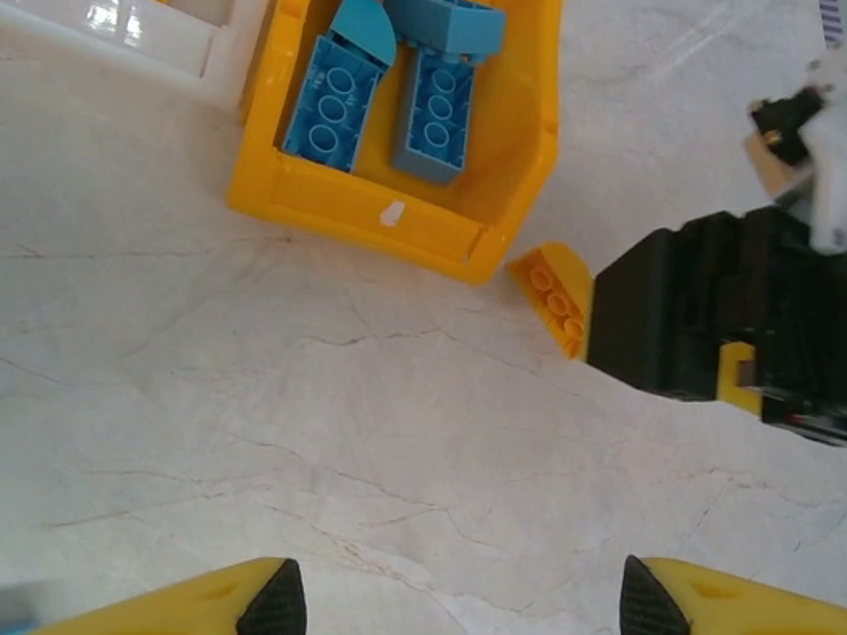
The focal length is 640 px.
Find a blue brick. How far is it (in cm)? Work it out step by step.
Pixel: (328, 120)
Opposite edges: (301, 93), (367, 114)
Apparent span = sqrt((367 - 301)^2 + (114 - 93)^2) = 69 px
Actual span: about 3.0 cm
Depth = focal length * actual span / apparent span = 640 * 3.0 / 69 = 27.8 cm
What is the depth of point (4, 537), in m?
0.21
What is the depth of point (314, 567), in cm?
26.1
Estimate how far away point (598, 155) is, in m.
0.40
